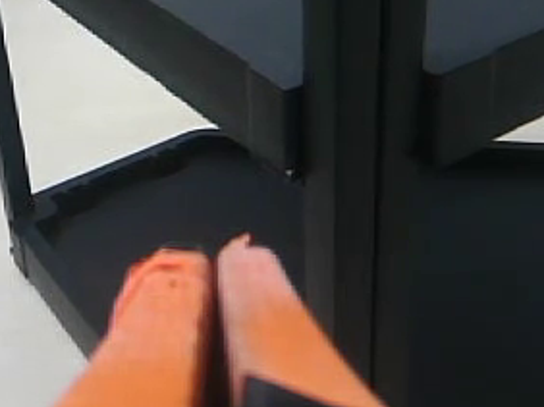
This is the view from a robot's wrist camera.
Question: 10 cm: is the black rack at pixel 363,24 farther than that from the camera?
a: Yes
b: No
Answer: a

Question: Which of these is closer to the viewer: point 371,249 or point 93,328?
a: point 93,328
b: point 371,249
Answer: b

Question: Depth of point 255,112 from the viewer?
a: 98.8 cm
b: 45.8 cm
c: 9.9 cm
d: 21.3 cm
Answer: d

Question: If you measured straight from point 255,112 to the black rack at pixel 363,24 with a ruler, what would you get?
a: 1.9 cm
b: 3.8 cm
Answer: b

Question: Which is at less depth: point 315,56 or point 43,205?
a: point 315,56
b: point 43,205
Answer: a

